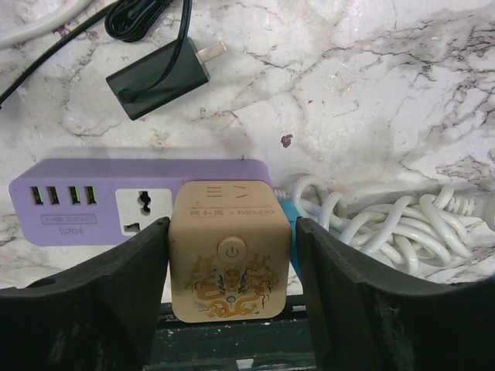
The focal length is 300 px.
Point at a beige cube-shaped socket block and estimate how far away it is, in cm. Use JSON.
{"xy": [230, 233], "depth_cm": 13.1}
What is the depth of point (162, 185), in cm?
18.5
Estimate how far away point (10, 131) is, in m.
0.194
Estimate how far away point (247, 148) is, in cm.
21.2
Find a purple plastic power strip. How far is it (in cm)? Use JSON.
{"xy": [64, 223], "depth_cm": 18.9}
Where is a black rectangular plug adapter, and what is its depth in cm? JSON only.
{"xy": [188, 75], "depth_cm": 15.8}
